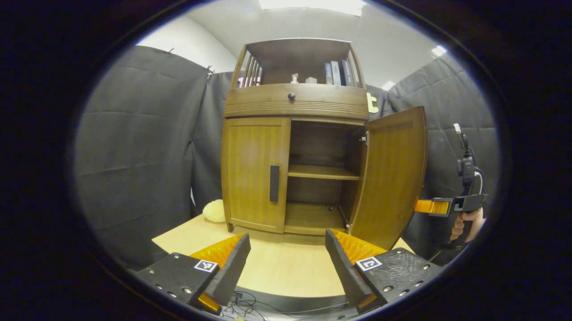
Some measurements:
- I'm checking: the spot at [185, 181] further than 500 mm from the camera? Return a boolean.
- true
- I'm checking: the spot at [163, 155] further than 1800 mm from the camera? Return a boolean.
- false
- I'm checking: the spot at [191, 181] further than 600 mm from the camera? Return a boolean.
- true
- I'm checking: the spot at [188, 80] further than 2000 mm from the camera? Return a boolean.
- false
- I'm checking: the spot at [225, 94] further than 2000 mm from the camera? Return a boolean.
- false
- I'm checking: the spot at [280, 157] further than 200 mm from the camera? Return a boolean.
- true
